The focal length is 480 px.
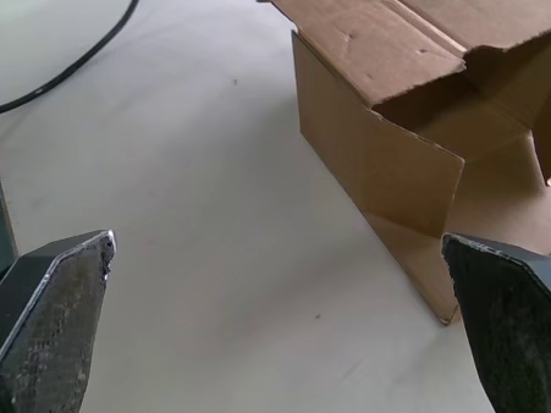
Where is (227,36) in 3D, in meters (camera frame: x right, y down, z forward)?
(-0.033, -0.116, 0.329)

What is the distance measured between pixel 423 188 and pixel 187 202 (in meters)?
0.117

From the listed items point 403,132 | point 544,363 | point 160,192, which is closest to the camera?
point 544,363

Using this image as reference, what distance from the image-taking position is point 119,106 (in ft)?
1.011

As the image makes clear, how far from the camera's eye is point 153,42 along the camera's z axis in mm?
343

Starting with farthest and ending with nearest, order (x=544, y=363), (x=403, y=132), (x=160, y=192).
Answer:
(x=160, y=192)
(x=403, y=132)
(x=544, y=363)

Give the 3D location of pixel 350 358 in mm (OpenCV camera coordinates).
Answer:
(28, 58, 181)

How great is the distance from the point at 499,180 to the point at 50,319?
0.209 m

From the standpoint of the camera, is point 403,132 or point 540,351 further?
point 403,132

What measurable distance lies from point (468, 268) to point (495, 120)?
0.179 metres

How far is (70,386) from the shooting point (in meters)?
0.074

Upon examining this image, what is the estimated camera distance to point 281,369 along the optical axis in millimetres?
183

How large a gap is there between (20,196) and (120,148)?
0.065m

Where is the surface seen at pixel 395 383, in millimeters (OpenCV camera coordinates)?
(43, 64, 172)

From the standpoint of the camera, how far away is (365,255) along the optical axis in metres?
0.207

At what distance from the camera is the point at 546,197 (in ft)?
0.704

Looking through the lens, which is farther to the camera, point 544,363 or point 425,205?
point 425,205

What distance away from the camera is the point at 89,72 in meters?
0.337

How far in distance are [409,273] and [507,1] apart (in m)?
0.121

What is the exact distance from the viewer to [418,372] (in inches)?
6.81

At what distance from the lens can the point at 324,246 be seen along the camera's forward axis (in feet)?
0.703

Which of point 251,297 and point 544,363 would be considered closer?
point 544,363

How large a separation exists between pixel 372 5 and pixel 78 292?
0.190 metres
